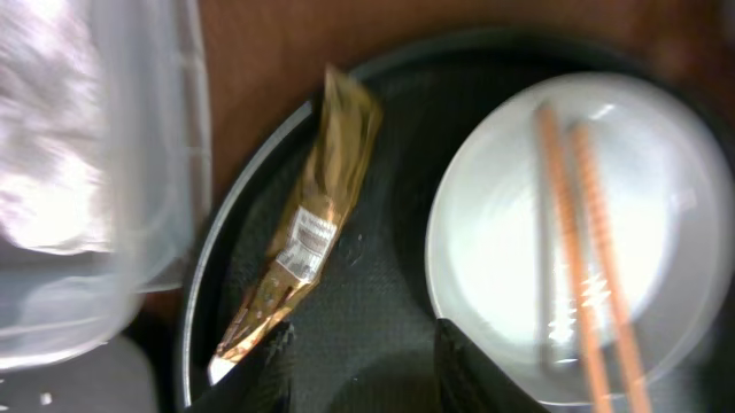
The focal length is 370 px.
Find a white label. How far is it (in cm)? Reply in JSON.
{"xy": [312, 231], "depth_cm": 17.7}
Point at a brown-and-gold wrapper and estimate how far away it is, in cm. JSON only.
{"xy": [323, 200], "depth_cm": 17.8}
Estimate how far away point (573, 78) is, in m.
0.21
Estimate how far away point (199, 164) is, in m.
0.20
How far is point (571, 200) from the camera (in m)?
0.22
